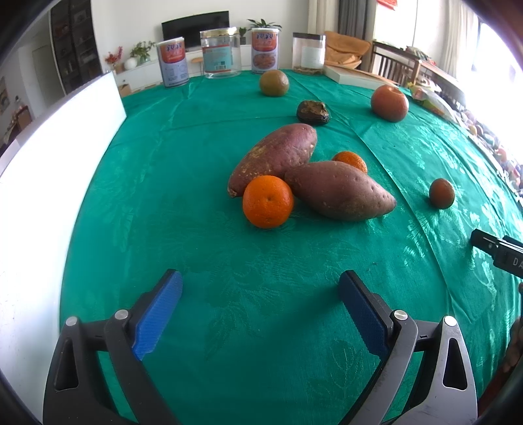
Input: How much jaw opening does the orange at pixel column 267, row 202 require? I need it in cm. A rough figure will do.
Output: 3 centimetres wide.
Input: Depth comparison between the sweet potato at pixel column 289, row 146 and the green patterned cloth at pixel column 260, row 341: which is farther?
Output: The sweet potato is the farther one.
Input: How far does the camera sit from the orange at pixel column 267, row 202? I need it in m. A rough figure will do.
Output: Estimated at 0.12 metres.
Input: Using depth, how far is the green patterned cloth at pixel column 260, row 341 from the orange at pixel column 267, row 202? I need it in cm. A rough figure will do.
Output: ~8 centimetres
